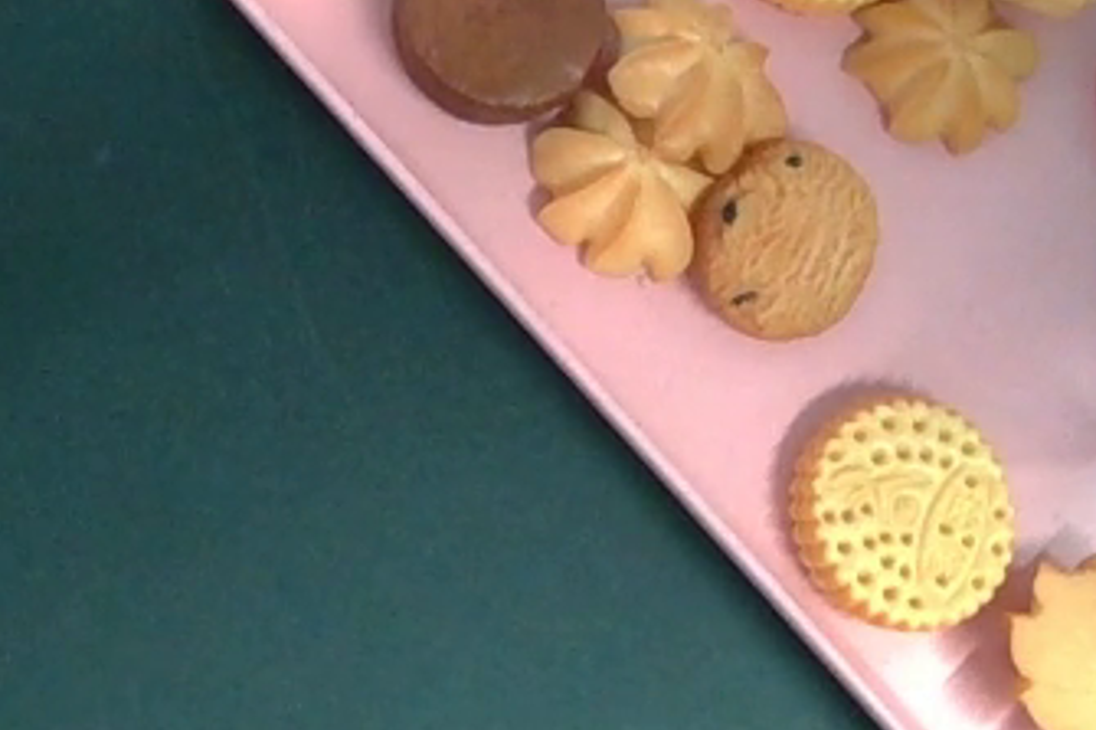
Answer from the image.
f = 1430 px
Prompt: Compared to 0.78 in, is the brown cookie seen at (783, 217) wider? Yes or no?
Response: yes

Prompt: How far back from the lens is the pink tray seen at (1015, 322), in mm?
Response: 318

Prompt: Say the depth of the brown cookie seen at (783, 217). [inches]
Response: 11.7

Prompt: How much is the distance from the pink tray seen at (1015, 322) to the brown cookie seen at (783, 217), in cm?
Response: 6.5

